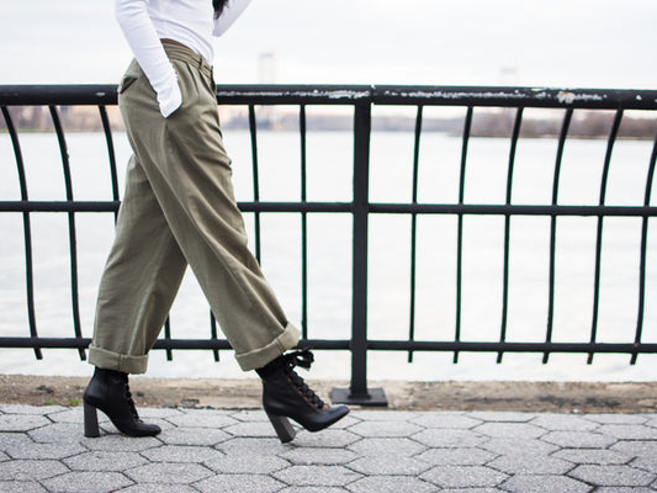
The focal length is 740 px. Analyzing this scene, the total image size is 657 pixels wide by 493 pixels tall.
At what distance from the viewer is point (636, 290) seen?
23.0ft

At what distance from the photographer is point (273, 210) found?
125 inches

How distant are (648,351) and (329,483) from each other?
1.75 metres

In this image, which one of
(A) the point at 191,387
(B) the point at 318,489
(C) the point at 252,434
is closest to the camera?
(B) the point at 318,489

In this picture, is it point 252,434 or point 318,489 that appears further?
point 252,434

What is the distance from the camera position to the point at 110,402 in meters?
2.69

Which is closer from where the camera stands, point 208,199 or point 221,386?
point 208,199

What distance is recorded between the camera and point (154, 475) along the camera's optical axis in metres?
2.42

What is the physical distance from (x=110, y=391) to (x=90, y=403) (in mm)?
87

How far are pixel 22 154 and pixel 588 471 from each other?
2.68m

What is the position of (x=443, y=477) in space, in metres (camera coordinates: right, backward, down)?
(0.37, -2.43, 0.76)

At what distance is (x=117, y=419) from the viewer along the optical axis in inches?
108

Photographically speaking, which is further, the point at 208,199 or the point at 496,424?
the point at 496,424

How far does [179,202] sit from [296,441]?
1002 mm

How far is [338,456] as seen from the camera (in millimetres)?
2627

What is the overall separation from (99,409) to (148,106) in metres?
1.23

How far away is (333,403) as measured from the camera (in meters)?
3.25

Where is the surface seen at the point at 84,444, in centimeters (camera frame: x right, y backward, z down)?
(-88, -270, 72)

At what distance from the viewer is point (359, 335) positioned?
3.22 metres

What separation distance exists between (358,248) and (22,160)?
154cm

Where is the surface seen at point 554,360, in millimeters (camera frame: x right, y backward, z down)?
(1422, -4686, 719)

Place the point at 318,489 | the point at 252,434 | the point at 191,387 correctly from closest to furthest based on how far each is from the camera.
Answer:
the point at 318,489 → the point at 252,434 → the point at 191,387

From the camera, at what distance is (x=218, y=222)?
8.18 ft
